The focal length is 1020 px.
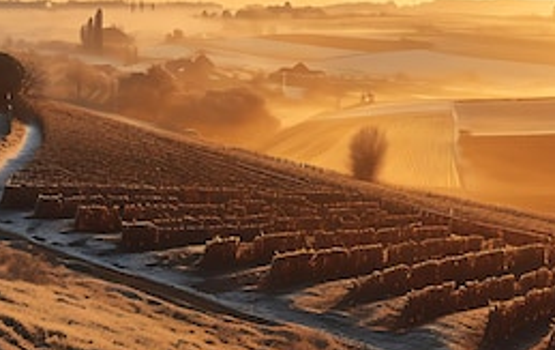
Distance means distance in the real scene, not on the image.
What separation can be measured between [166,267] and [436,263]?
29.3 ft

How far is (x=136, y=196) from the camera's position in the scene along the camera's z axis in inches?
1733

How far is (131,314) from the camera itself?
71.1 feet

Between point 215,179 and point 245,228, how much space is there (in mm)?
17468

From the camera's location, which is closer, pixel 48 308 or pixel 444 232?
pixel 48 308

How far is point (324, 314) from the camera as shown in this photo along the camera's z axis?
92.1 ft

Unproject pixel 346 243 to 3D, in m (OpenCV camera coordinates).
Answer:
(2.45, 2.50, 37.61)

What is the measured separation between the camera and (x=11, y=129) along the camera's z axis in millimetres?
63094

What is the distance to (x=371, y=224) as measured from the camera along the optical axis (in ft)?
142

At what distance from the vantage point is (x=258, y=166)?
6354 centimetres

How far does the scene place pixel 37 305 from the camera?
1839 cm

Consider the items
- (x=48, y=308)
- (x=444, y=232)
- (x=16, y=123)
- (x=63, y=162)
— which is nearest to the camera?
(x=48, y=308)

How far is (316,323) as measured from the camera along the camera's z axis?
27.2m

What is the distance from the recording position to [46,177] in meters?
46.9

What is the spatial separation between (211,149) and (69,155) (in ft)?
51.7

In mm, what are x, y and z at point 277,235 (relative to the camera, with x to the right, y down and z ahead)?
(-24, 2098, 35872)

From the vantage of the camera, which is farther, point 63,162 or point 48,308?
point 63,162

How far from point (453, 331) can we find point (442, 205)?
1262 inches

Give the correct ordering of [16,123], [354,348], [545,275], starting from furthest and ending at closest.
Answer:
[16,123] → [545,275] → [354,348]

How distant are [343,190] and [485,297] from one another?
1005 inches

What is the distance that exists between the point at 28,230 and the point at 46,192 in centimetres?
649

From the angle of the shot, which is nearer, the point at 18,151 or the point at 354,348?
the point at 354,348

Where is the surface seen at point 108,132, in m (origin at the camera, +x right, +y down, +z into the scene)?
(-11.82, -3.00, 70.73)
